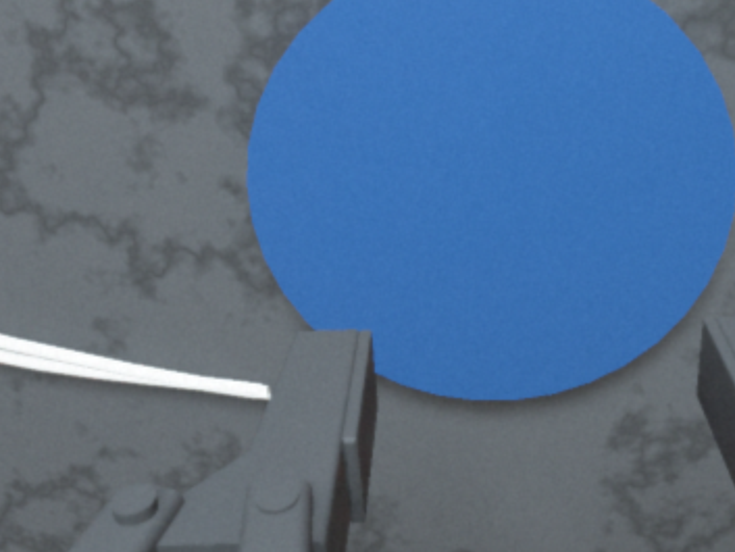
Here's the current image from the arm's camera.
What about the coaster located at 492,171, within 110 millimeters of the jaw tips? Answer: Yes
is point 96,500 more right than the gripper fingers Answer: No
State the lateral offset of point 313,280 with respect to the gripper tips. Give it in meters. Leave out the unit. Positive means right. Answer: -0.042
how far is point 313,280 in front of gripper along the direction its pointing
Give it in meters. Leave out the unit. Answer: 0.056
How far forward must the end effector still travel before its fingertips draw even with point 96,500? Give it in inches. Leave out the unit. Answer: 2.4
